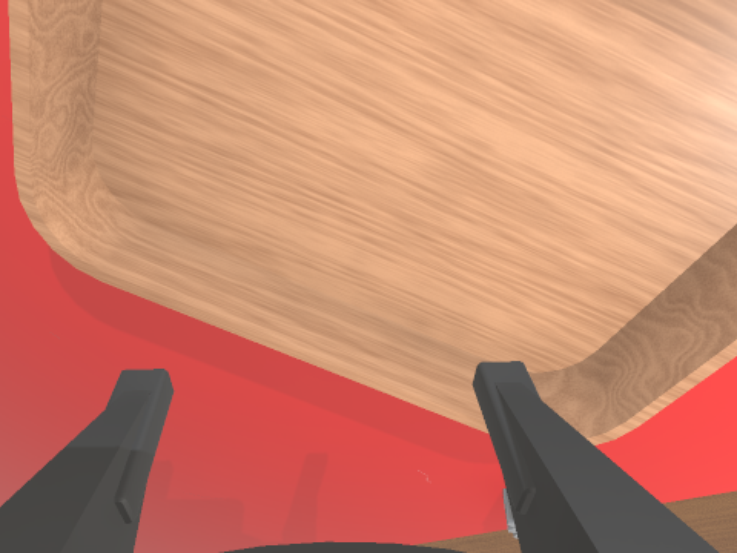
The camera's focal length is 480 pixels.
Q: Estimate, in the real 3D scene, the distance from pixel (621, 401) to the tray near (436, 182).
A: 5 in
Q: Kindly provide the distance between pixel (237, 180) and pixel (200, 297).
A: 2 in
Q: How far is it from pixel (353, 45) over to pixel (204, 546)?
A: 18 in
Q: Would pixel (169, 331) be more than 22 in from the camera in this shot? (Y/N)
A: N
